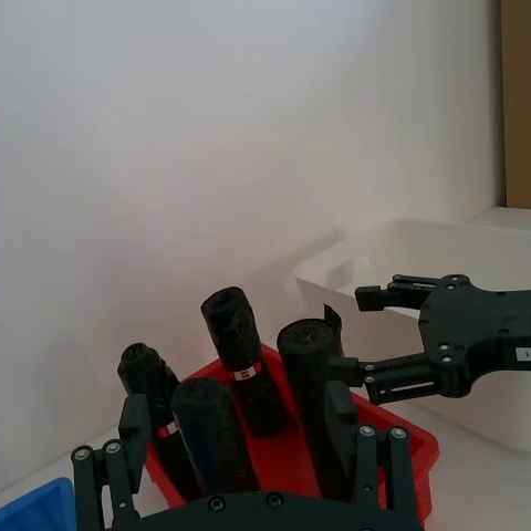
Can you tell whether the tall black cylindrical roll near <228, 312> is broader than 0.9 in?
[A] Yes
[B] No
[A] Yes
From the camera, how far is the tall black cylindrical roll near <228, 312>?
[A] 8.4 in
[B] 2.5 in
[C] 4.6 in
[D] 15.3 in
[D] 15.3 in
